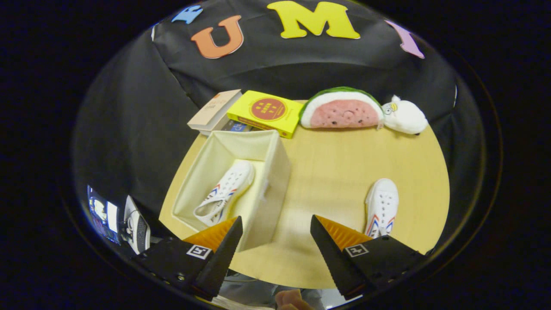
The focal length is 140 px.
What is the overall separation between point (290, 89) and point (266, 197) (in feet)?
1.875

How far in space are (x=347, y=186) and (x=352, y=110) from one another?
0.246m

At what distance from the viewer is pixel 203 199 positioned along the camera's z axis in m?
0.307

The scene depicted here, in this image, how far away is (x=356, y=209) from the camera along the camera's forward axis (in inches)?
10.71

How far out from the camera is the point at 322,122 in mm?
397

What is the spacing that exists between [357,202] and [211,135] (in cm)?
40.8

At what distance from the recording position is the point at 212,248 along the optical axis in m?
0.072

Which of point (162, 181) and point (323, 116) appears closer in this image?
point (323, 116)

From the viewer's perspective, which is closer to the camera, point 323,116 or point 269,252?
point 269,252

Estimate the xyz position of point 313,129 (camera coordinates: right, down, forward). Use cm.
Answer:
(11.7, -11.4, 46.0)

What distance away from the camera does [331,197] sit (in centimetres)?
31.2

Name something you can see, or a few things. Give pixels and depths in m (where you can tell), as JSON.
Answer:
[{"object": "tan book", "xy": [214, 113], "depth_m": 0.454}, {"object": "watermelon plush", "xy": [341, 110], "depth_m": 0.351}, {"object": "yellow book", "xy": [265, 111], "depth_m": 0.442}, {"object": "round wooden table", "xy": [335, 172], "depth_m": 0.350}, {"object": "small white plush", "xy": [404, 116]}, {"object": "storage box", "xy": [275, 172], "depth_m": 0.260}]

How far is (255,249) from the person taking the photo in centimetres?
27.1

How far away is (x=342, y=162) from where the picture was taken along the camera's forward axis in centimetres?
36.2

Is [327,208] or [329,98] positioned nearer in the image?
[327,208]

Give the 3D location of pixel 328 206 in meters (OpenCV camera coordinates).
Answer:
(0.116, 0.131, 0.300)

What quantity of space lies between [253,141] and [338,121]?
10.36 inches

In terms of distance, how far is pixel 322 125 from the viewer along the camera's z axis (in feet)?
1.354
